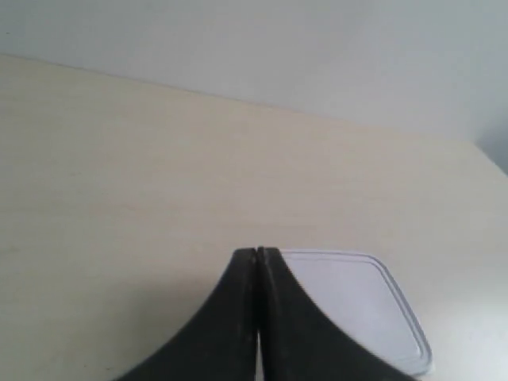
Q: Is the white container at (357, 305) leftward or rightward of the gripper?
A: Right.
Q: What is the distance between the camera and the white container at (357, 305)?
A: About 46.2 centimetres.
Q: I'm the arm. In my wrist camera, how far is the white container at (357, 305) above or below where I'm pointing?
A: Down: 23.6 centimetres.
